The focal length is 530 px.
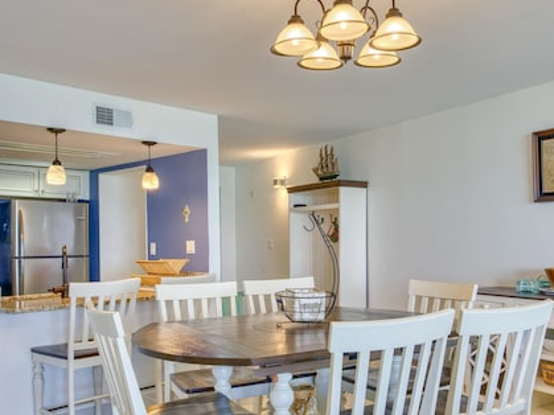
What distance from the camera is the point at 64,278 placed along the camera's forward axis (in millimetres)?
5569

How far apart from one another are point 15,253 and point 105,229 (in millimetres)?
892

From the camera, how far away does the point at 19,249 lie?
541cm

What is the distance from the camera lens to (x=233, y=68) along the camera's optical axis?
3239mm

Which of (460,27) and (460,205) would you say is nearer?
(460,27)

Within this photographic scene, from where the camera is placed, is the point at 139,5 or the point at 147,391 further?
the point at 147,391

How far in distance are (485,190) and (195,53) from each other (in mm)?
2322

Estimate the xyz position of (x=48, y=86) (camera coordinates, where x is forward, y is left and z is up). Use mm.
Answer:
(3571, 1461, 771)

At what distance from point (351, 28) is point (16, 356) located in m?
2.85

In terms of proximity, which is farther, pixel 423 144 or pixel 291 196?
pixel 291 196

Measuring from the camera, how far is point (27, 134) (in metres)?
3.96

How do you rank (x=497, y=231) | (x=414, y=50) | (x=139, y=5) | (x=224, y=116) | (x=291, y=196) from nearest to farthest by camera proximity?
1. (x=139, y=5)
2. (x=414, y=50)
3. (x=497, y=231)
4. (x=224, y=116)
5. (x=291, y=196)

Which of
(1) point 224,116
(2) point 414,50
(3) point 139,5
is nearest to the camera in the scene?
(3) point 139,5

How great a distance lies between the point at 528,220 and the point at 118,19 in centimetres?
285

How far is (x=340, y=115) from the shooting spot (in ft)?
14.7

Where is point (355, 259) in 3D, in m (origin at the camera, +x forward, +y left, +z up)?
(4.94, -0.73, -0.49)

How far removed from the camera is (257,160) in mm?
6717

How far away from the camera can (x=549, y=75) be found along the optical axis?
3371 millimetres

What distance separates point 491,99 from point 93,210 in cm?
419

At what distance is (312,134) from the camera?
5241mm

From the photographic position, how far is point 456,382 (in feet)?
5.33

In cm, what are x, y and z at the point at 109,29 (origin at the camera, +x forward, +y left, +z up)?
(268, 81, 85)

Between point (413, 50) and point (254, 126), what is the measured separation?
6.97ft
